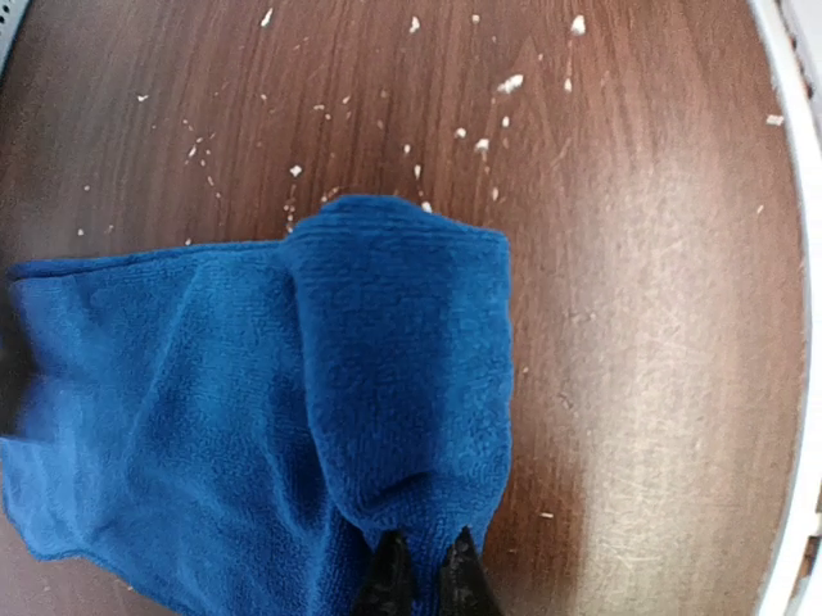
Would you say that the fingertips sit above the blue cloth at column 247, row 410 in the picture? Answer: no
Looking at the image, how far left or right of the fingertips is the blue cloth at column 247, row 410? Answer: 53 millimeters left
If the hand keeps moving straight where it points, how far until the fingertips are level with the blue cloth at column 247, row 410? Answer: 33 millimeters
